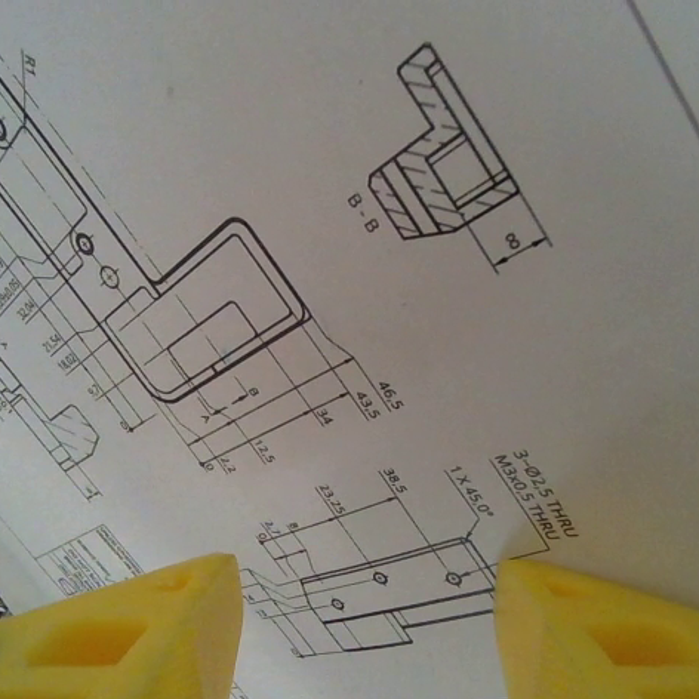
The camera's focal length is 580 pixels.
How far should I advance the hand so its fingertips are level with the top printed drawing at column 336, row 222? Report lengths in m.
0.008 meters
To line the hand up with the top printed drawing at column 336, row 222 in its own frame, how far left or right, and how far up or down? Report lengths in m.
0.004 meters left, 0.056 meters up
